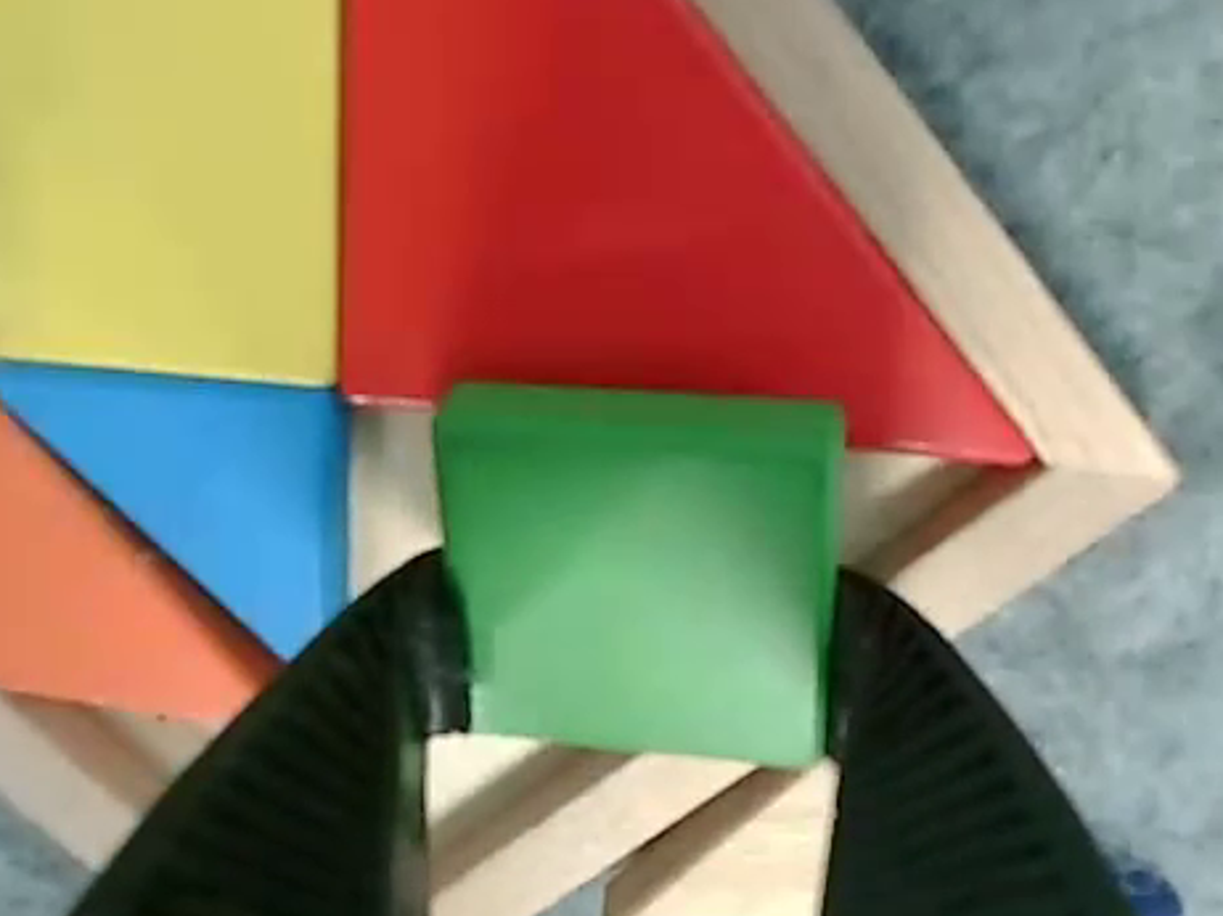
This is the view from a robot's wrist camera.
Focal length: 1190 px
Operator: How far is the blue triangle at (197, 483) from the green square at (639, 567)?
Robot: about 4.6 centimeters
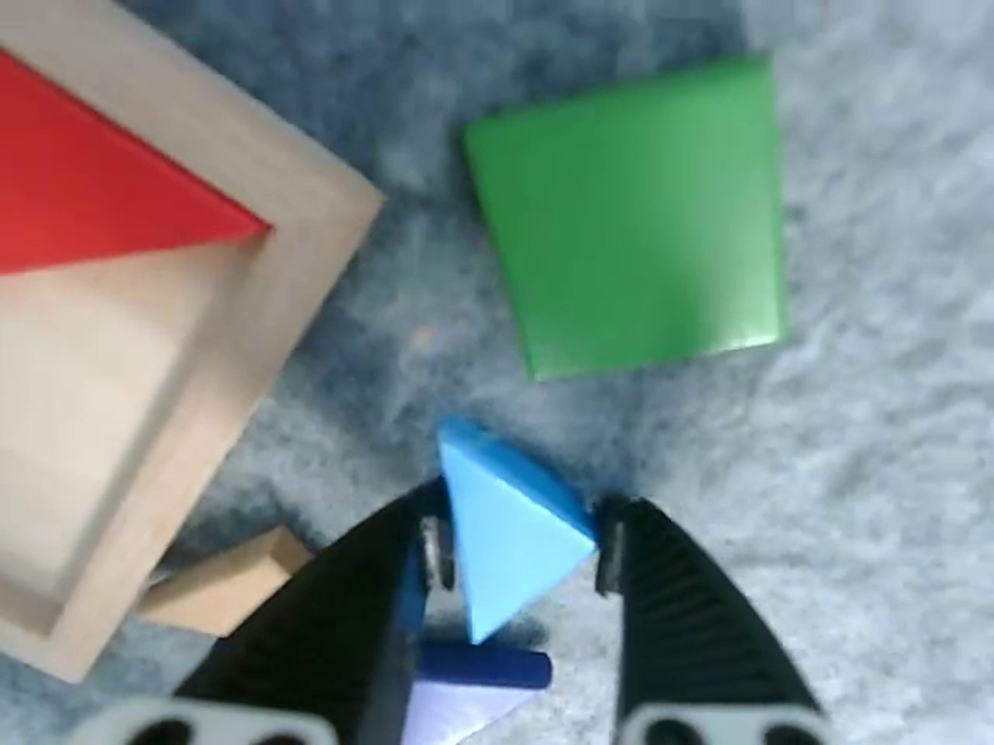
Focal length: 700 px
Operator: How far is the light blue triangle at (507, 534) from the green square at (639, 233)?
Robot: about 5.1 centimeters
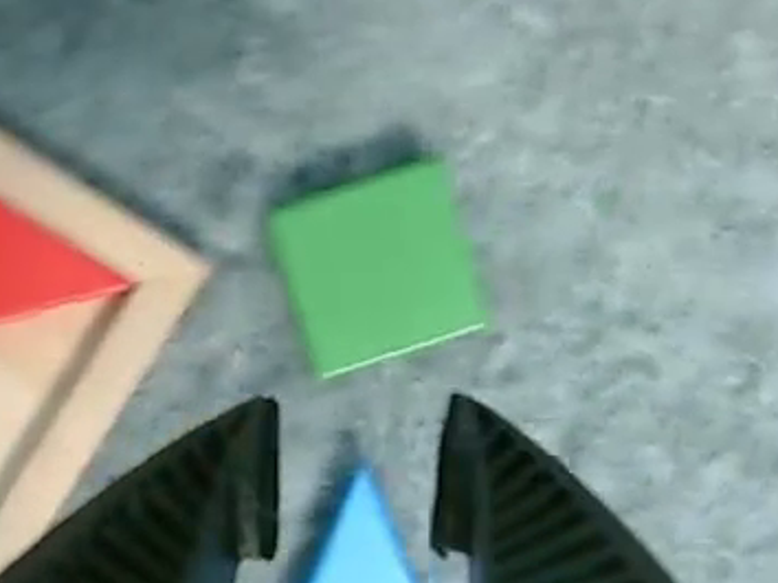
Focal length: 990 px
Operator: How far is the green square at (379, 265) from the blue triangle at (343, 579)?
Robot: about 6.2 centimeters
